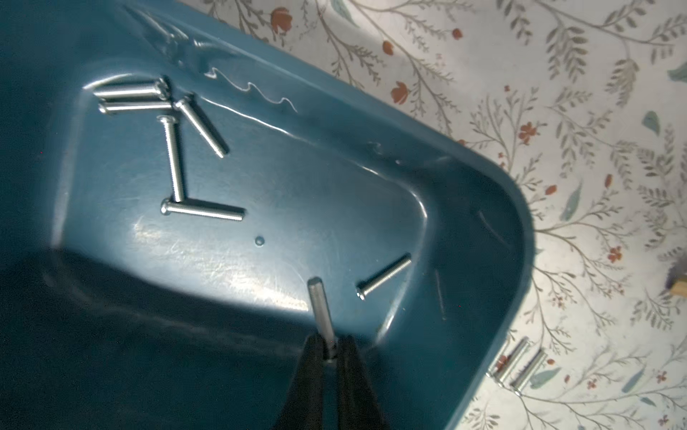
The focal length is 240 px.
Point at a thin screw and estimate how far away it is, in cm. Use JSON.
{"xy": [366, 288], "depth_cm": 17.2}
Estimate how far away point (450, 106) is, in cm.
15.8
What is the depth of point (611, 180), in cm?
19.1
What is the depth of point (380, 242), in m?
0.166
